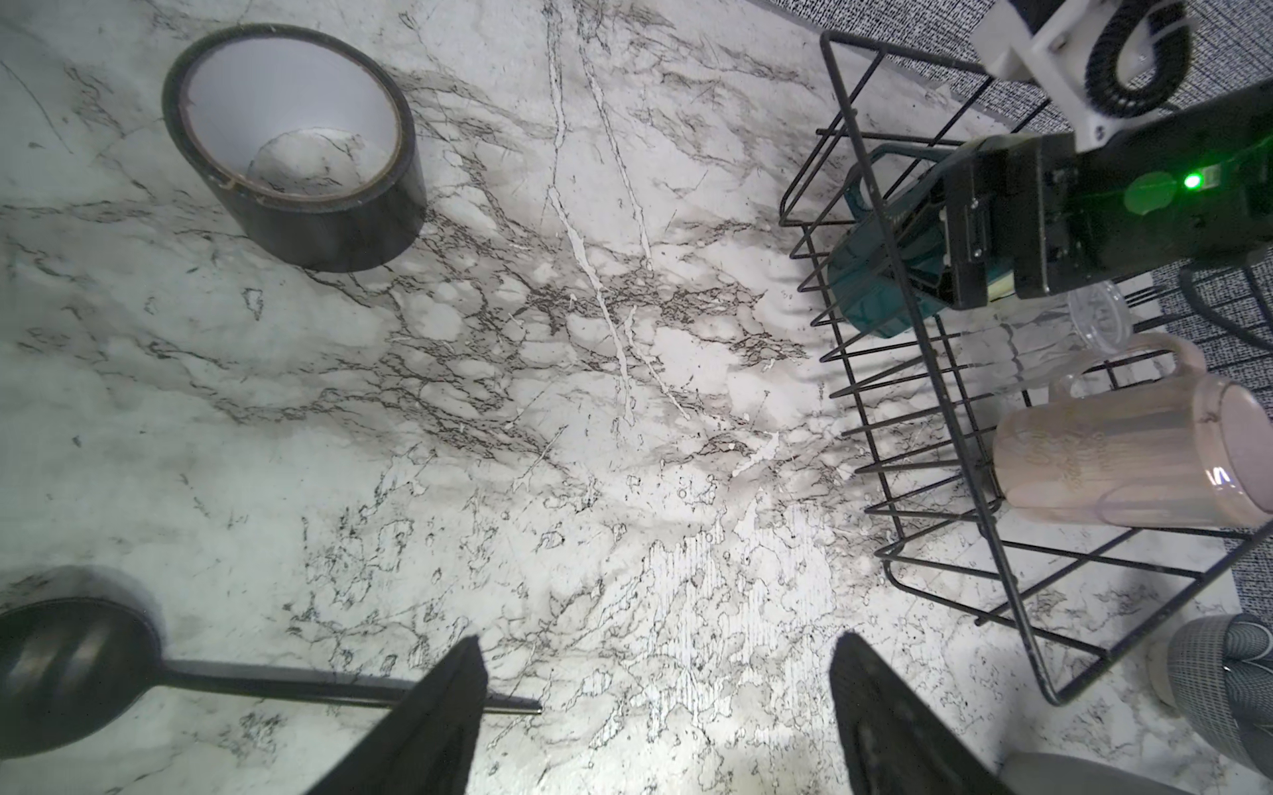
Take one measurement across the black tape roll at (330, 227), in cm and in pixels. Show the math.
Real size ≈ 9.4 cm
Opposite edges: (223, 207), (389, 75)
Size in pixels = sqrt((389 - 223)^2 + (207 - 75)^2) = 212 px
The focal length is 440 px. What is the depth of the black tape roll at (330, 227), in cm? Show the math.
Distance from the camera = focal length * real size / size in pixels = 440 * 9.4 / 212 = 19.5 cm
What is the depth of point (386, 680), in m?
0.208
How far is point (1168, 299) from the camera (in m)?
0.611
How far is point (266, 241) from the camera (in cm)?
21.7
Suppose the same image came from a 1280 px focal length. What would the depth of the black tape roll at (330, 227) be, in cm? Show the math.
Distance from the camera = focal length * real size / size in pixels = 1280 * 9.4 / 212 = 56.8 cm
